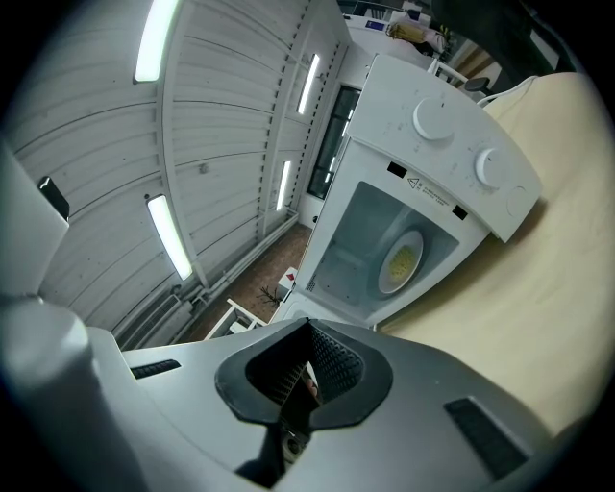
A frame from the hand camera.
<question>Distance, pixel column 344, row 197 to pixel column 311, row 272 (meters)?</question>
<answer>about 0.173 meters</answer>
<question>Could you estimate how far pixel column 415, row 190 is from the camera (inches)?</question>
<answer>about 6.1 inches</answer>
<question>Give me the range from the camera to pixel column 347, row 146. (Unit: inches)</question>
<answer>about 6.3 inches</answer>
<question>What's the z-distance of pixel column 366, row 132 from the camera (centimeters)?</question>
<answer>about 12.0 centimeters</answer>
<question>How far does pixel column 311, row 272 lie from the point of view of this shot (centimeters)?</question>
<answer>about 30.8 centimeters</answer>
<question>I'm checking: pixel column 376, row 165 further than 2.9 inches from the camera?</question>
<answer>yes</answer>
